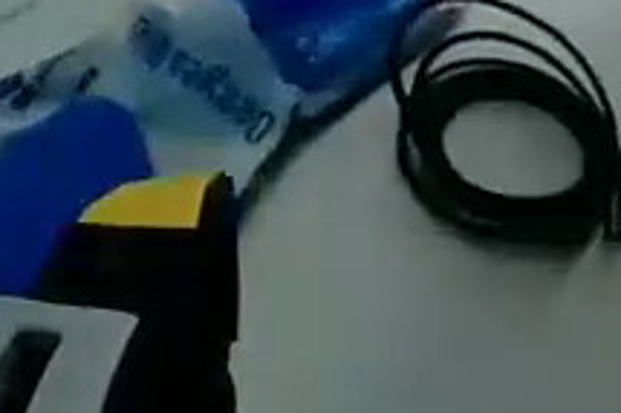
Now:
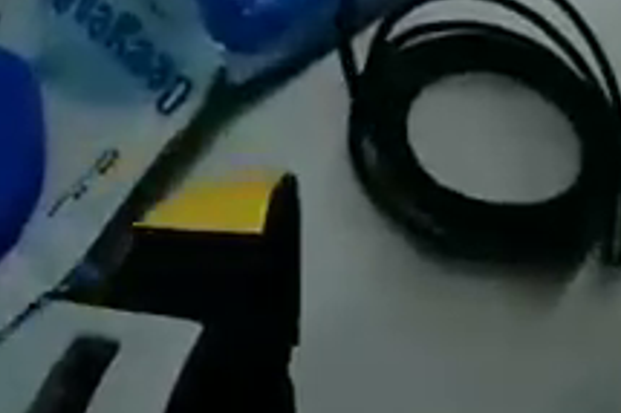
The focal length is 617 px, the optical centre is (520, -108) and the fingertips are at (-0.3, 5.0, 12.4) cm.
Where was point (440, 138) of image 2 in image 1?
[470, 149]
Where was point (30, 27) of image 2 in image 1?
[127, 80]
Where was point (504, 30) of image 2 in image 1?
[517, 64]
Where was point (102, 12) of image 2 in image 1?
[194, 66]
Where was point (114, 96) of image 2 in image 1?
[207, 132]
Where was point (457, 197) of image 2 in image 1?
[483, 192]
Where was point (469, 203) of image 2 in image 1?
[492, 196]
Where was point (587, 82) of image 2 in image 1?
[586, 102]
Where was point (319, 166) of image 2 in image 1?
[376, 175]
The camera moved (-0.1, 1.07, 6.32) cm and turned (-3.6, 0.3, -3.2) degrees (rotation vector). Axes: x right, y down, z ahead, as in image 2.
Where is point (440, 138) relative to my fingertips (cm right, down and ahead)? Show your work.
Same point in image 1: (470, 149)
Lens distortion: too large to triangulate
Estimated depth ≈ 21.5 cm
Right of the camera ≈ -3.0 cm
Down from the camera ≈ 9.1 cm
From the fingertips = (right, down, depth) - fingertips = (-3.0, 9.1, 21.5) - (-0.3, 5.0, 12.4) = (-2.7, 4.1, 9.1) cm
Would the fingertips close on that exact spot? no
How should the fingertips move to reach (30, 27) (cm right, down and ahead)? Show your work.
Same point in image 1: (127, 80)
Lens distortion: too large to triangulate
Estimated depth ≈ 17.7 cm
Right of the camera ≈ -18.8 cm
Down from the camera ≈ 5.2 cm
From the fingertips = (right, down, depth) - fingertips = (-18.8, 5.2, 17.7) - (-0.3, 5.0, 12.4) = (-18.5, 0.2, 5.3) cm
Would the fingertips close on that exact spot? no
